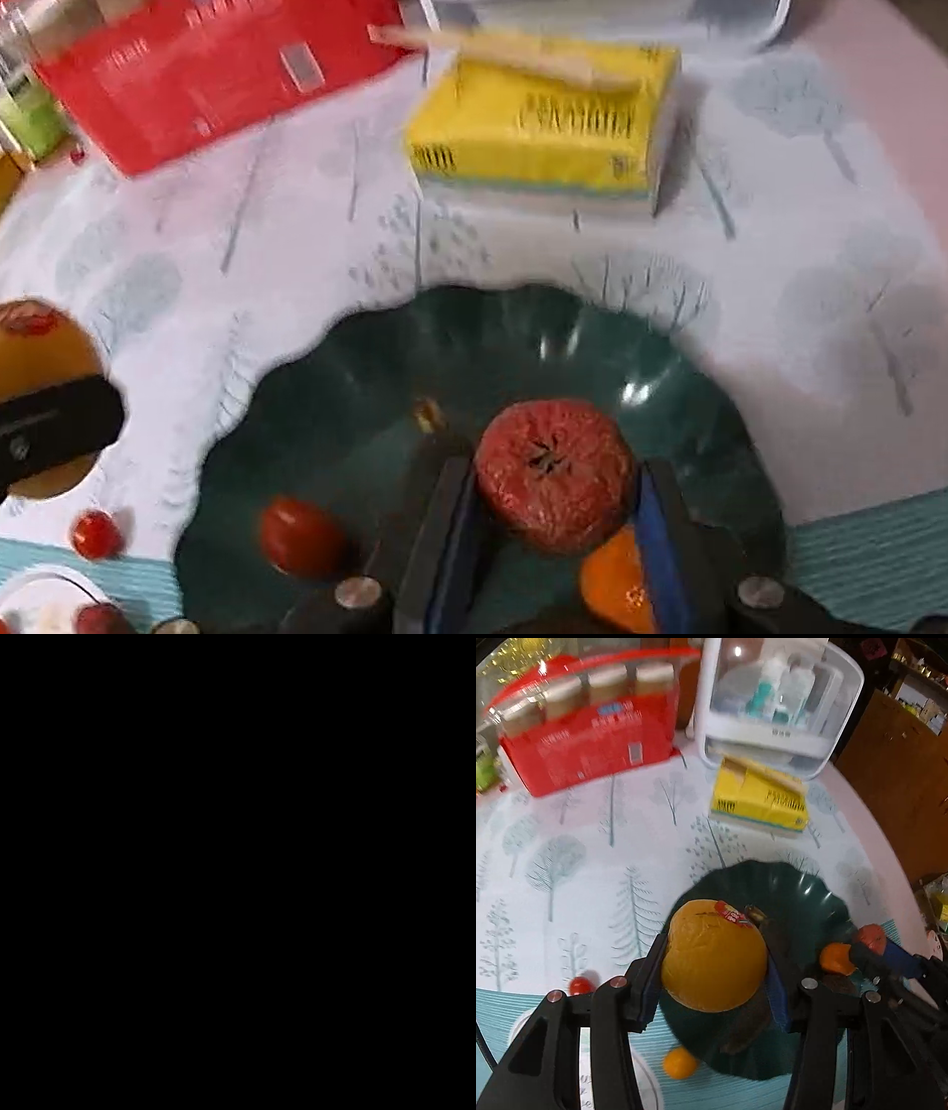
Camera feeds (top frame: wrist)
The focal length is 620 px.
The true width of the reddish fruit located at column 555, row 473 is 0.032 meters.
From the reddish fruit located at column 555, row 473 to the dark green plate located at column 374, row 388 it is 0.172 meters.
